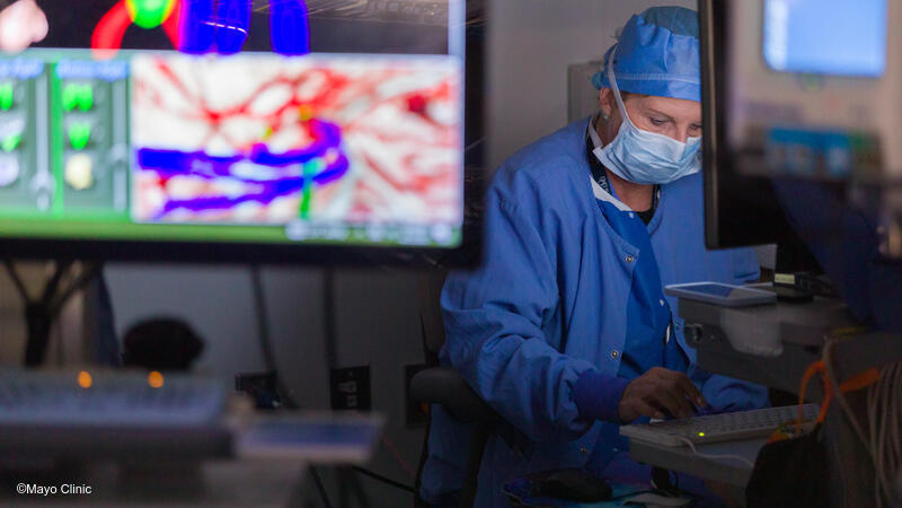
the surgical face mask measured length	0.20 metres
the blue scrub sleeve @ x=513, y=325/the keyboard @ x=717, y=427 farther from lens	the blue scrub sleeve
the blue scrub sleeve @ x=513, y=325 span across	0.20 metres
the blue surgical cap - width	0.21 metres
